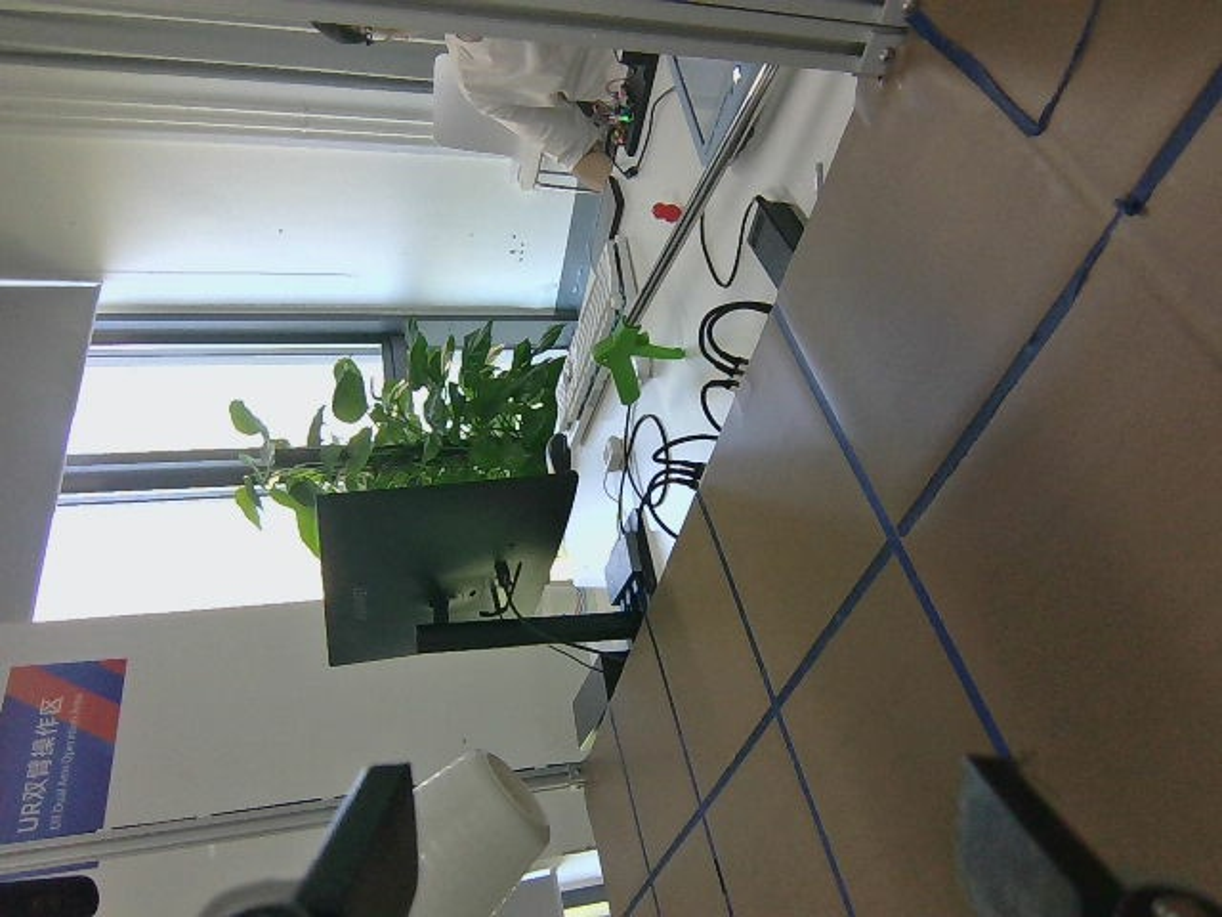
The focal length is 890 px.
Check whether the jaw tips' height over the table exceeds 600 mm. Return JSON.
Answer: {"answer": false}
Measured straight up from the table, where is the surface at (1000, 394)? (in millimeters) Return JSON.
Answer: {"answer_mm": 0}
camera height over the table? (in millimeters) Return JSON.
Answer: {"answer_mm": 344}
